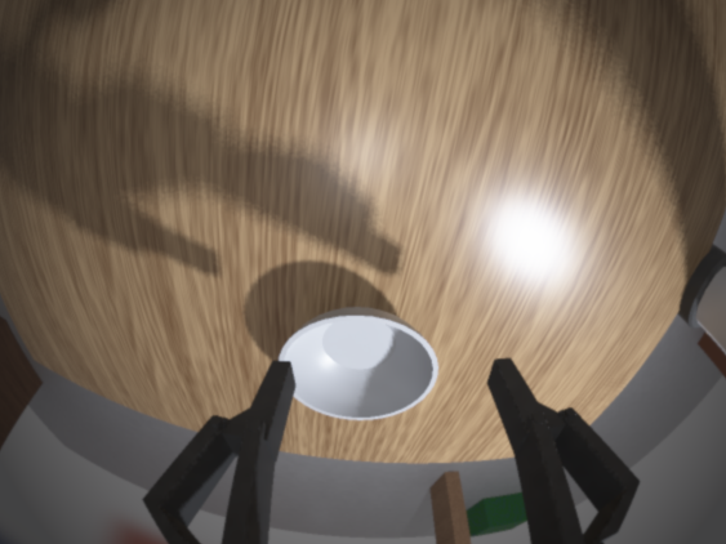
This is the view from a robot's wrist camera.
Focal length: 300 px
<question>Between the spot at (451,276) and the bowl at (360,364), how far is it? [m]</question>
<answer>0.088 metres</answer>
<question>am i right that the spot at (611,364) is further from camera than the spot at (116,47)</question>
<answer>Yes</answer>
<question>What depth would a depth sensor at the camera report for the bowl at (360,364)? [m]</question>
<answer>0.205 metres</answer>
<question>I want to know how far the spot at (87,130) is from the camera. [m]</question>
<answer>0.123 metres</answer>
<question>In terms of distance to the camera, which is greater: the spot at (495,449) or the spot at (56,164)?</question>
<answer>The spot at (495,449)</answer>
